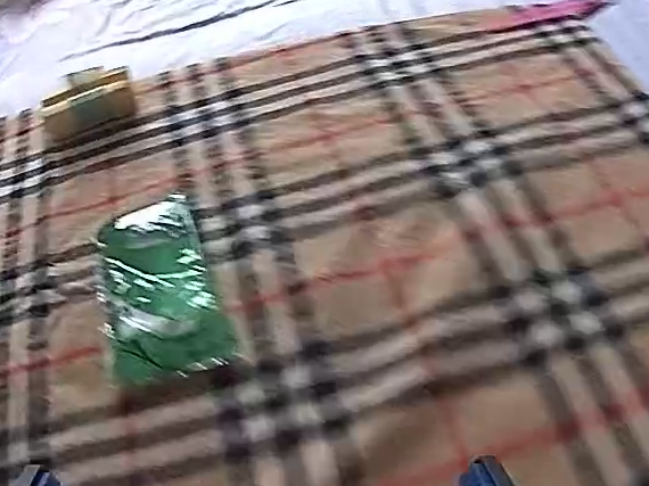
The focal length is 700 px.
is the green wrapper over 9 centimeters wide Answer: no
How far away from the viewer does the snack packet sit? Answer: 34.2 centimeters
camera to the green wrapper distance pls Answer: 25.4 centimeters
